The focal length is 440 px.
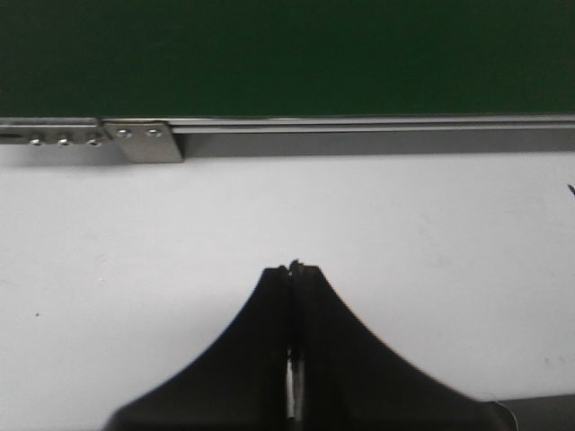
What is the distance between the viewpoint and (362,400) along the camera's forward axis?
5.6cm

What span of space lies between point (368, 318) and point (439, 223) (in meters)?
0.086

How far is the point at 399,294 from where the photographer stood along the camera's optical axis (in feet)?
0.997

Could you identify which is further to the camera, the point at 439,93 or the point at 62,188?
the point at 62,188

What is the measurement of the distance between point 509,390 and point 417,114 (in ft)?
0.637

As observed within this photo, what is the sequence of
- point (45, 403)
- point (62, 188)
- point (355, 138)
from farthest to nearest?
point (355, 138) → point (62, 188) → point (45, 403)

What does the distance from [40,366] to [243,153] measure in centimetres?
18.3

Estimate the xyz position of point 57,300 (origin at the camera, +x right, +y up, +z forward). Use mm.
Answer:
(-144, -64, 279)

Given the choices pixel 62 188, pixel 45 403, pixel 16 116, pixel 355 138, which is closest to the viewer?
pixel 16 116

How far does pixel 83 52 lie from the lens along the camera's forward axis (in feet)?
0.729

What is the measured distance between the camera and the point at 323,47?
233mm

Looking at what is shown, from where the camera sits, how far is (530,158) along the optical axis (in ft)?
1.114

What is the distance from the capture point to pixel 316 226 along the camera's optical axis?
1.014ft

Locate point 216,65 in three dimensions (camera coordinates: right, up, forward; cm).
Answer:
(-3.8, 6.9, 23.2)

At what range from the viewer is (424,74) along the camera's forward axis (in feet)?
0.811

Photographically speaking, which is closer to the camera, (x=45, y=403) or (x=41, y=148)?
(x=45, y=403)

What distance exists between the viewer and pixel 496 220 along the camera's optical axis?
0.324 meters

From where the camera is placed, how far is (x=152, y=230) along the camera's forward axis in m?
0.296

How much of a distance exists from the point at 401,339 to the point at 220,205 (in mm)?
152

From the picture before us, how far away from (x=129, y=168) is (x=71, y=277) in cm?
7.9

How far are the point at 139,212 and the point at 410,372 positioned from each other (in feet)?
0.855

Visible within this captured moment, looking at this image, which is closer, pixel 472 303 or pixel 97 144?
pixel 97 144

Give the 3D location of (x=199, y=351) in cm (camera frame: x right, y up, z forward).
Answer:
(-5.6, -9.7, 28.2)
